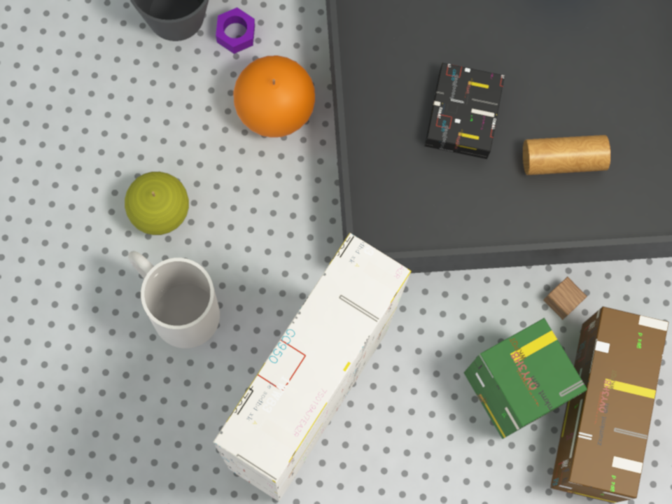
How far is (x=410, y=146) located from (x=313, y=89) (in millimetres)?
120

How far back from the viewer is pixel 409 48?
146.7cm

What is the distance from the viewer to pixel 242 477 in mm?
1355

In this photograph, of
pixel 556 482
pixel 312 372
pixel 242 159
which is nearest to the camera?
pixel 312 372

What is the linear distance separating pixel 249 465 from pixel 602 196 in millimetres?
545

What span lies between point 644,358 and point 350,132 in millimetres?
379

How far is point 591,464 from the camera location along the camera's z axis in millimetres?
1281

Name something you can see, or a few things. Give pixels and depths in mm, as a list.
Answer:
- box [312, 367]: 1093 mm

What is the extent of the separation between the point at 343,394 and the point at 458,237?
0.753ft

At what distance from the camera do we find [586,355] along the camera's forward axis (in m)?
1.34

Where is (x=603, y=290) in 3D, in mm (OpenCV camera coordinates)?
(272, 40, 1418)

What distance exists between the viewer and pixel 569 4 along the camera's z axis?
1484 mm

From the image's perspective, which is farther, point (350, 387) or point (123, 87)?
point (123, 87)

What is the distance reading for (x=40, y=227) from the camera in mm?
1414

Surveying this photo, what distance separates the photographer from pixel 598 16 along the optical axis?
1482 mm

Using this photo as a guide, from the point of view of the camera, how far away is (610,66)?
1.47 metres

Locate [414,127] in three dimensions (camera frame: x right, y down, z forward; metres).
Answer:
(0.082, -0.130, 1.447)

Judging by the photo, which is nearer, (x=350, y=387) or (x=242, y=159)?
(x=350, y=387)
